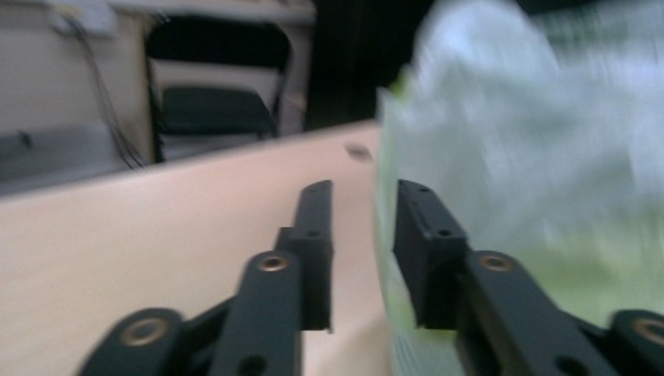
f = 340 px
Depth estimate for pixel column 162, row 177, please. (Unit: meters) ~0.460m.
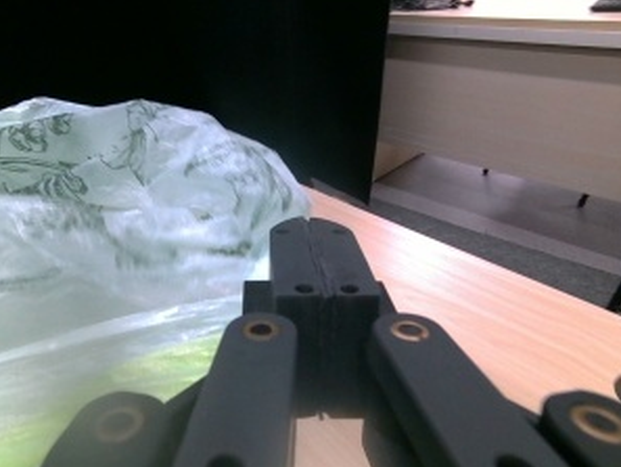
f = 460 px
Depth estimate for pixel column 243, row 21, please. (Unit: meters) ~1.544m.
